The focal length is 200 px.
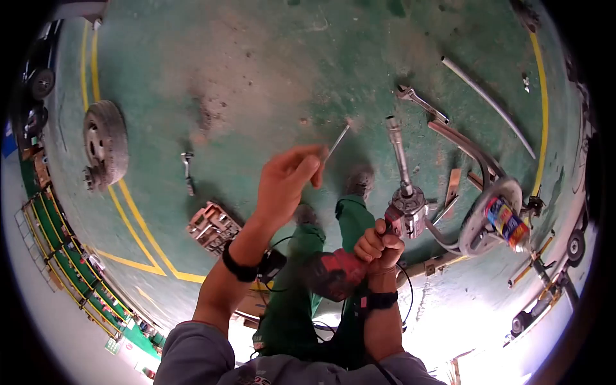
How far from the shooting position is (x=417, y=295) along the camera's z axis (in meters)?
1.127

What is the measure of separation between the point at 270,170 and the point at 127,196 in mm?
1484

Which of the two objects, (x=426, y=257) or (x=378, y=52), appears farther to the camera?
(x=426, y=257)

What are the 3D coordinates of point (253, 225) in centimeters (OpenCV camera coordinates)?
(-6.9, 6.1, 27.7)

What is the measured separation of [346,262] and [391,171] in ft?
1.917

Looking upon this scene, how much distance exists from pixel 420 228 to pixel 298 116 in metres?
0.594

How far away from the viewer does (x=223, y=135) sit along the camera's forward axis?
809 mm

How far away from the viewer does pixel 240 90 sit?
2.342 ft

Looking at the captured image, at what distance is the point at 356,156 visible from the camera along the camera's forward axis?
76.9 centimetres

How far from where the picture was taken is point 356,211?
26.02 inches

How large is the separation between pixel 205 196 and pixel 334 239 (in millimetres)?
723

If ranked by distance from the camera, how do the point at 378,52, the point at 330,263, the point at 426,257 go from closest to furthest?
the point at 330,263 < the point at 378,52 < the point at 426,257

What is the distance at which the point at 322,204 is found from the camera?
0.897m

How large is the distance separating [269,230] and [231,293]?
14.7cm

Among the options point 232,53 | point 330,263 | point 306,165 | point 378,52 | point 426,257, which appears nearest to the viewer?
point 306,165

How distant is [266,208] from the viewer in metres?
0.271

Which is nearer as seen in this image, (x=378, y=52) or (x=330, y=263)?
(x=330, y=263)

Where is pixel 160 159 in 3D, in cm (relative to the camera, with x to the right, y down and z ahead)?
(-75.9, -13.1, 86.6)

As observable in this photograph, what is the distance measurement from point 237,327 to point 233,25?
1.793 m

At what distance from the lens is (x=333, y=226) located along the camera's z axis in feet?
3.134

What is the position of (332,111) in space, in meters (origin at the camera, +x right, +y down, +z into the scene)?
(0.121, -0.275, 0.719)

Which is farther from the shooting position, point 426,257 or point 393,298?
point 426,257

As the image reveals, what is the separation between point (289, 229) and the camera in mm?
1001
